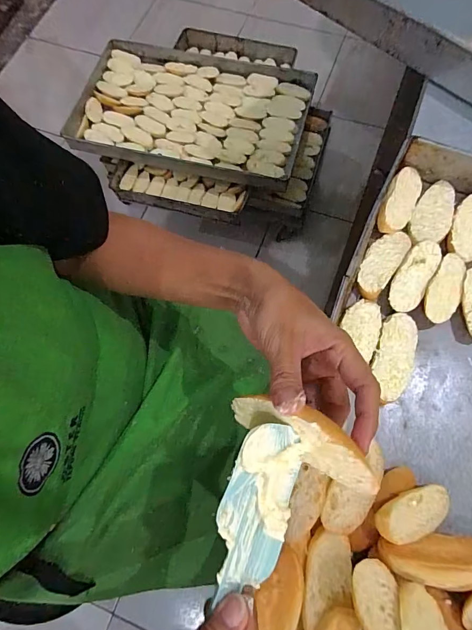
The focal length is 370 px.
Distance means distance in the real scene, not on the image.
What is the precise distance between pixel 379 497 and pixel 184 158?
872mm

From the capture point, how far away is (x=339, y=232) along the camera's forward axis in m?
1.187

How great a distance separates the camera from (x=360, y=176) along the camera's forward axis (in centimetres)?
119.0

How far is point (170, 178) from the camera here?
1012 millimetres

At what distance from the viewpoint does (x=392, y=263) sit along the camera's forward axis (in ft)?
1.413

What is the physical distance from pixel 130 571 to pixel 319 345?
30.9 centimetres

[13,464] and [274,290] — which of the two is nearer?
[13,464]

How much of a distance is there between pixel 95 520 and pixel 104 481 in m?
0.039

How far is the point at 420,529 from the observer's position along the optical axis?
33.0 cm

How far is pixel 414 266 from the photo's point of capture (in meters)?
0.423

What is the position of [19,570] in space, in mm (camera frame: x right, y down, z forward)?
(-191, 226, 330)

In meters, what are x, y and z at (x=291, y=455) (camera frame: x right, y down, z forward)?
(0.033, 0.083, 0.219)

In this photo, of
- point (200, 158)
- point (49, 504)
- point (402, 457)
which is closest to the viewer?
point (49, 504)

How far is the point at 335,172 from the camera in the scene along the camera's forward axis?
1.230 m

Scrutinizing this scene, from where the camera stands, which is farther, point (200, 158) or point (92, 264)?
point (200, 158)

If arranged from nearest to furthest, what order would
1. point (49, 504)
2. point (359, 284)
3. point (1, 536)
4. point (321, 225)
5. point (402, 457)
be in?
point (1, 536), point (49, 504), point (402, 457), point (359, 284), point (321, 225)

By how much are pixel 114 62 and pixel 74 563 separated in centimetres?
125.2

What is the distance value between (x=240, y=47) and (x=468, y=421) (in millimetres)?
1235

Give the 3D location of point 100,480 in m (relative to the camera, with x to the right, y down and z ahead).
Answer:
(-0.123, 0.151, 0.339)

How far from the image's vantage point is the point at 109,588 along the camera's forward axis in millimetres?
374

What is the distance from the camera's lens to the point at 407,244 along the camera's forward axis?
43.5 centimetres

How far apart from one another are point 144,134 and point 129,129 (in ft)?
0.150

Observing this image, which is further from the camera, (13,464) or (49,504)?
(49,504)
